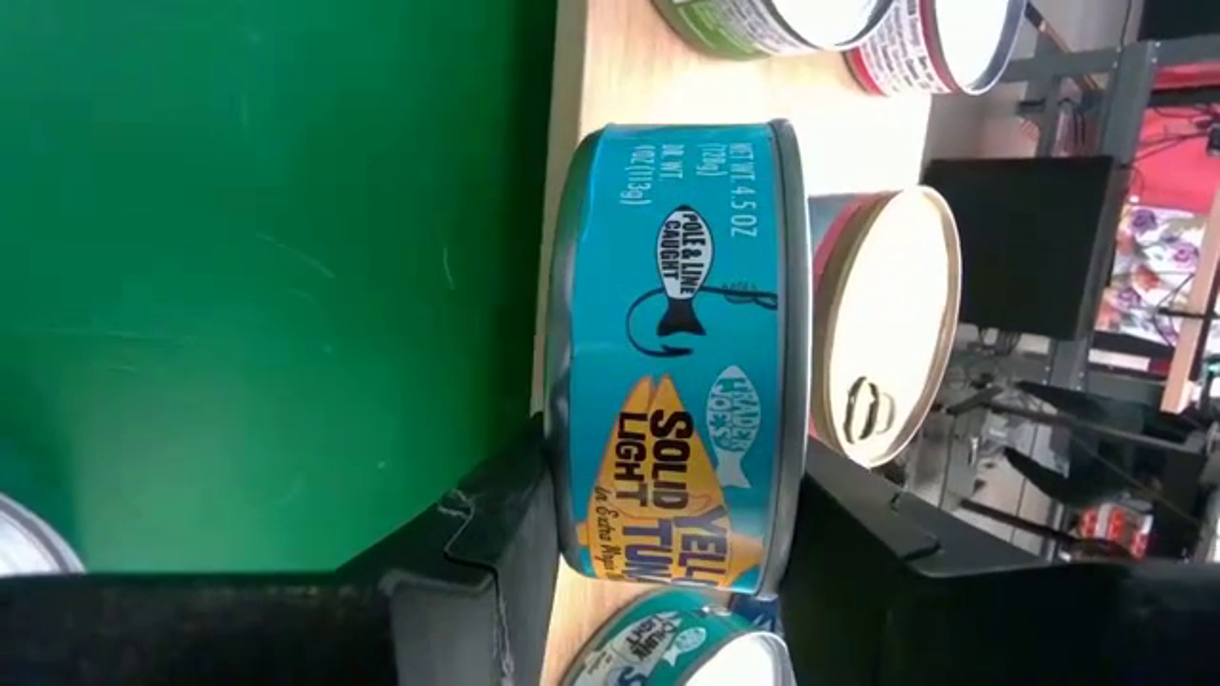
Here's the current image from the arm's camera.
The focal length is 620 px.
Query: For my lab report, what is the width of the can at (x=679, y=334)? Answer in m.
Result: 0.03 m
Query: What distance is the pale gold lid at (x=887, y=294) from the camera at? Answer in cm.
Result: 18 cm
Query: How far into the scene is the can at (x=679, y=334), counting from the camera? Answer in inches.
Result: 3 in
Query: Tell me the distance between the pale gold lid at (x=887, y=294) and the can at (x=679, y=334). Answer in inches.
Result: 5 in
